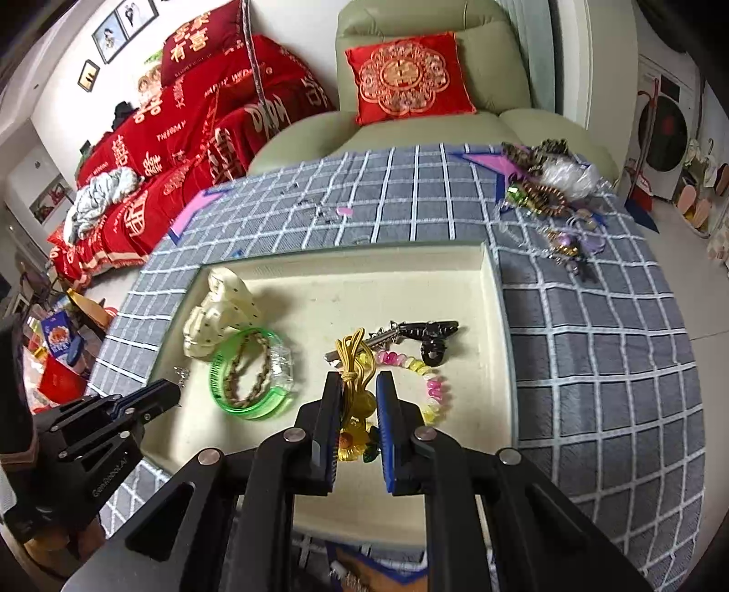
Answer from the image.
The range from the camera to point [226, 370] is 21.6 cm.
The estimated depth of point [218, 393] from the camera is 20.2 cm.
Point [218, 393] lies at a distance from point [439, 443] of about 19.3 cm.
